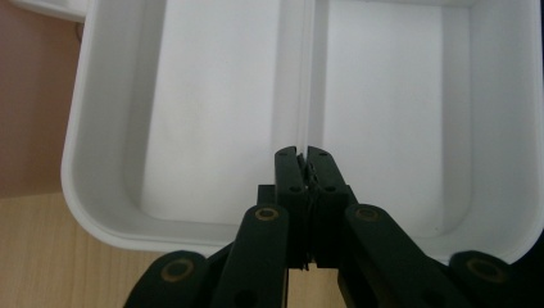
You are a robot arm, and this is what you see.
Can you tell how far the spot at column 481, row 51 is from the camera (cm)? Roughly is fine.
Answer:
18 cm
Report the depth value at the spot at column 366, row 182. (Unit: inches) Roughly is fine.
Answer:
7 in
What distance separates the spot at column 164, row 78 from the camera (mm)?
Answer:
188 mm
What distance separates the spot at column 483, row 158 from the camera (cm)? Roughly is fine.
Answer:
17 cm
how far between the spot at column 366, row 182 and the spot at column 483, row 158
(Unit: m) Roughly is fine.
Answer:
0.07 m
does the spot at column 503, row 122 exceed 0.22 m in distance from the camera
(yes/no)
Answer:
No
